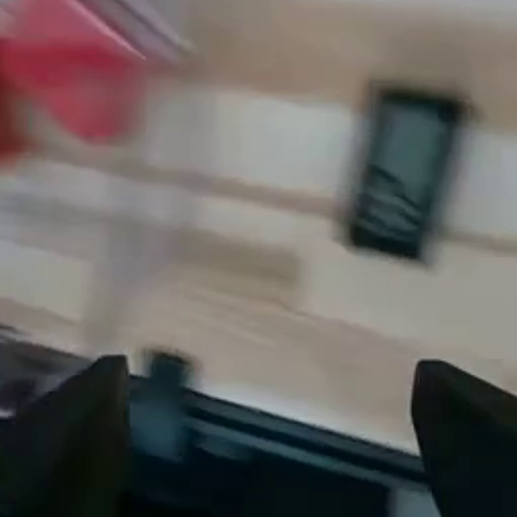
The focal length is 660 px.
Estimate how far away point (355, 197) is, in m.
0.252
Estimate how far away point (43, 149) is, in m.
0.300
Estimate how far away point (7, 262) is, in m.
0.330
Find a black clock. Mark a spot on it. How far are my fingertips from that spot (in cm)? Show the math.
Where the fingertips would meet: at (274, 385), depth ≈ 10.9 cm
Black clock: at (416, 118), depth ≈ 23.5 cm
Forward = object depth - fingertip depth = 23.5 - 10.9 = 12.6 cm
Right of the fingertips ≈ 6.3 cm
Down from the fingertips ≈ -7.4 cm
Total distance = √(forward² + right² + down²) = √(12.6² + 6.3² + (-7.4)²) = 15.9 cm
